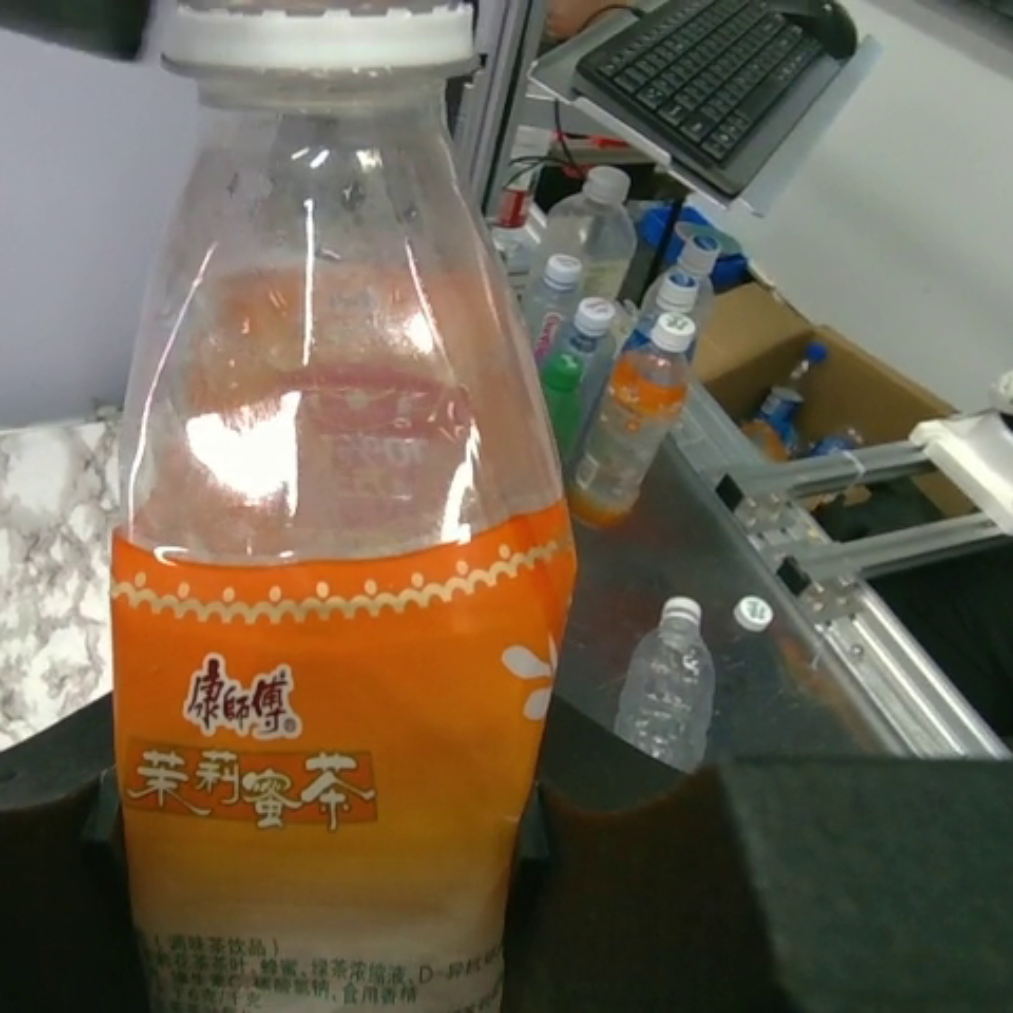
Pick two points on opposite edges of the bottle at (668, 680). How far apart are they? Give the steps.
Actual size: about 6.6 cm
Edges: (627, 672), (712, 689)
Size in the image = sqrt((712 - 627)^2 + (689 - 672)^2) = 87 px
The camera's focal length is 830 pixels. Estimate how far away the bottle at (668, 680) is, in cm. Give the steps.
Distance from the camera = focal length * actual size / size in the image = 830 * 6.6 / 87 = 63.0 cm
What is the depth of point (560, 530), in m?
0.082
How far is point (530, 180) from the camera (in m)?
1.040
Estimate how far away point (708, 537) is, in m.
0.818
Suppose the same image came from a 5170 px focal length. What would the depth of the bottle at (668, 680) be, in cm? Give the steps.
Distance from the camera = focal length * actual size / size in the image = 5170 * 6.6 / 87 = 392.2 cm
